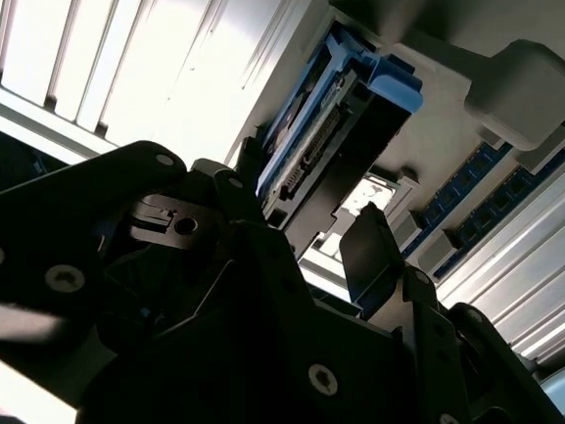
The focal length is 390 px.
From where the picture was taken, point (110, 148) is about thirty centimetres away.
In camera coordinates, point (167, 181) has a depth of ten centimetres.
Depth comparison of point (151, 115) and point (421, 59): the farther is point (151, 115).
